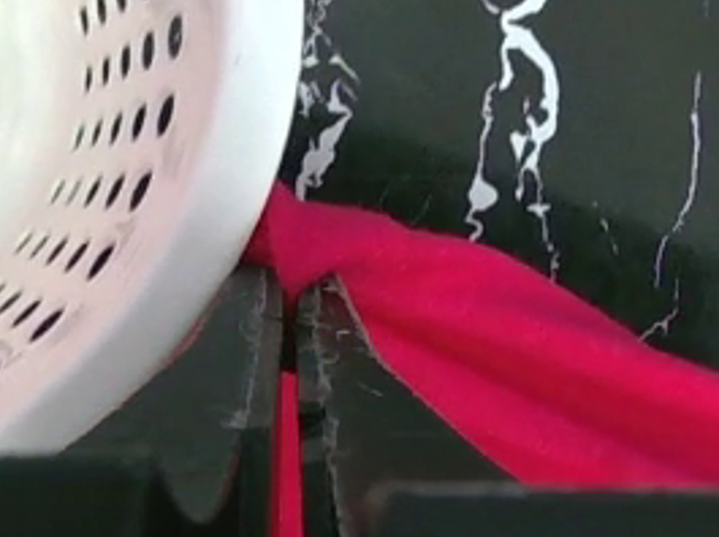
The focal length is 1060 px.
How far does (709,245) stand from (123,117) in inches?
6.21

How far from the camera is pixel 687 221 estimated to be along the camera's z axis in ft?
0.88

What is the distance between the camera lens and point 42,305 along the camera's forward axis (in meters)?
0.18

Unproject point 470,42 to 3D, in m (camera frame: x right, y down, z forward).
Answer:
(0.026, -0.054, 0.247)

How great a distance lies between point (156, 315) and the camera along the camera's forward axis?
5.50 inches

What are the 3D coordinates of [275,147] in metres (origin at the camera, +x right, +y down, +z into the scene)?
(-0.011, -0.016, 0.141)

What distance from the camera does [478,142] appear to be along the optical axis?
0.25m

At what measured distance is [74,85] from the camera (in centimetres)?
20.2

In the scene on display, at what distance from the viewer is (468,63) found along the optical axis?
0.25 metres

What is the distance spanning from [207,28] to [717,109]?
0.17m

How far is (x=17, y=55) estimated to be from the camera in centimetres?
20.6

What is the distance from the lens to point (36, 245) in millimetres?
195

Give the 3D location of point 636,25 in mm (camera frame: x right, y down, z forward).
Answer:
(69, -61, 262)

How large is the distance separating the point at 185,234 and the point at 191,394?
0.143 feet

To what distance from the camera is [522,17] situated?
0.25 metres
